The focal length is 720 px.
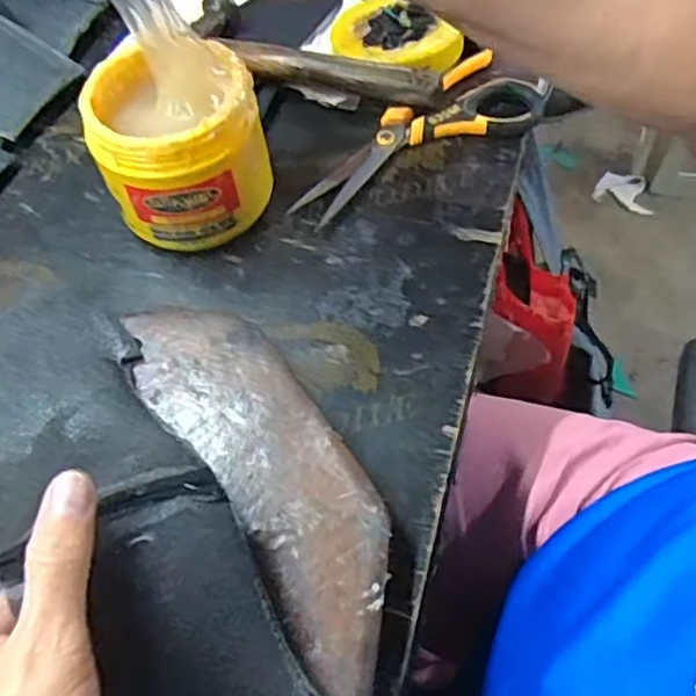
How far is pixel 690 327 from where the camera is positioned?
4.096 feet

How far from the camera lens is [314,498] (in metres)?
0.330

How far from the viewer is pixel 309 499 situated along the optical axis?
330 mm

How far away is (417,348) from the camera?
392 mm

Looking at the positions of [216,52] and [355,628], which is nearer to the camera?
[355,628]

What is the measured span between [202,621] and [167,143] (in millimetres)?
231

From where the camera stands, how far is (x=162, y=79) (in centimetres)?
39.2

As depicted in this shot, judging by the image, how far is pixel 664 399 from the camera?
1.154 m

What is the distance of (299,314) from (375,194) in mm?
100

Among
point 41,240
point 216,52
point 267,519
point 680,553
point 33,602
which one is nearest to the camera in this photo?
point 33,602

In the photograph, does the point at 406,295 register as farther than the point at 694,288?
No

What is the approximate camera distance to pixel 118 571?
0.875 ft

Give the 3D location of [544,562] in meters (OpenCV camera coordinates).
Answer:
(0.104, 0.113, 0.384)

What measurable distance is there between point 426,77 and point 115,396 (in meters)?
0.277

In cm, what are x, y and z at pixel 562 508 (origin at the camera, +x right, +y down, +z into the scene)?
(12.3, 9.2, 41.5)

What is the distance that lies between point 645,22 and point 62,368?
31.0 centimetres

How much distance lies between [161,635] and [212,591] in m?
0.024

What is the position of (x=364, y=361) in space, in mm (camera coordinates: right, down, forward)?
(9, 7, 391)

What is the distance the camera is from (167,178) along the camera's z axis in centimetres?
38.1

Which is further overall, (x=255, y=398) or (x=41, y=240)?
(x=41, y=240)

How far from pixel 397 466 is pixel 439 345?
0.242 ft

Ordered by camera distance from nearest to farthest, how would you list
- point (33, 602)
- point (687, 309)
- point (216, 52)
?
point (33, 602)
point (216, 52)
point (687, 309)

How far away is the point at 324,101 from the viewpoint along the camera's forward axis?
1.636 ft
